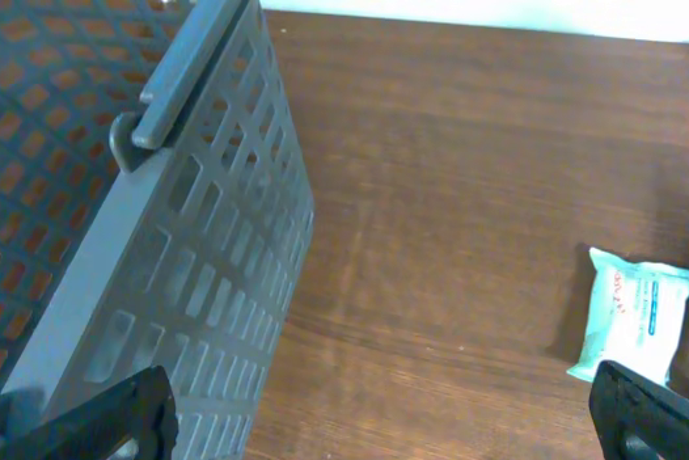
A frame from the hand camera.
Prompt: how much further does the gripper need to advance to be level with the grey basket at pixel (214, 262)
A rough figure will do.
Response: 13 cm.

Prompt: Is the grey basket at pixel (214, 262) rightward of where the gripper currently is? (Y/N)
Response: N.

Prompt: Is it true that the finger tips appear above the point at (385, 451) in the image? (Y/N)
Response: Y.

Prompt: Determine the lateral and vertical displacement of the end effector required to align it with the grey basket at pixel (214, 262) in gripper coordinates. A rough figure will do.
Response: Left 9 cm and down 4 cm.

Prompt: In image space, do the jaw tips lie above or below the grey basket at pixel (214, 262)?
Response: Below.

